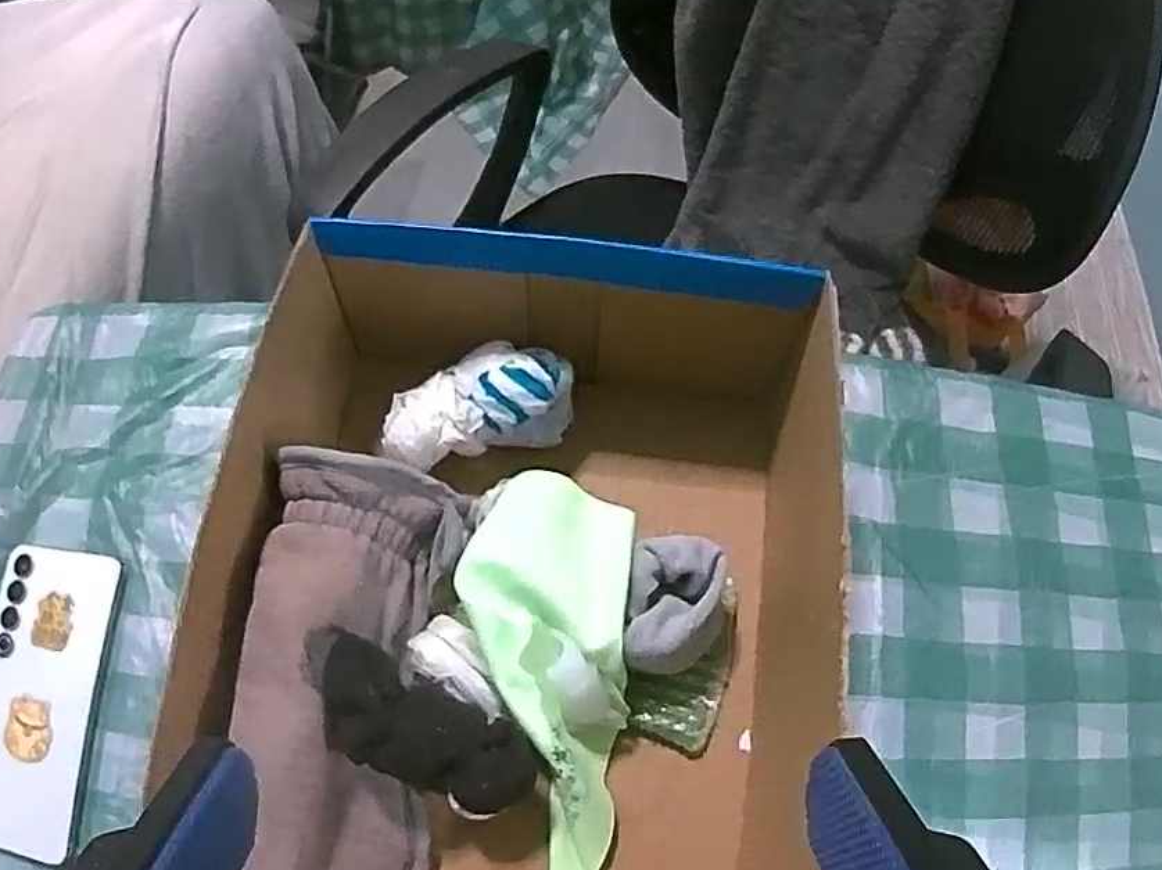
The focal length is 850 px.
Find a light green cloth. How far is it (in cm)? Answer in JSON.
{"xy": [548, 597], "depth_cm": 33.6}
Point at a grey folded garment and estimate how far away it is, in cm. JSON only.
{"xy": [314, 820], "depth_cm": 29.8}
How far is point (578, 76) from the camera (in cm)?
146.7
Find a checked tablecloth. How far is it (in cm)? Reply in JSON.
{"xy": [1061, 583], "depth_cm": 39.0}
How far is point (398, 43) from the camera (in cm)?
143.8
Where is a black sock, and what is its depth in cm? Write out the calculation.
Location: (423, 722)
Opposite edges: (393, 778), (441, 681)
Size in pixels = sqrt((441 - 393)**2 + (778 - 681)**2) = 108 px
Physical size ~ 4.2 cm
Depth = focal length * physical size / size in pixels = 850 * 4.2 / 108 = 33.1 cm
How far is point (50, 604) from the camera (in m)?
0.389
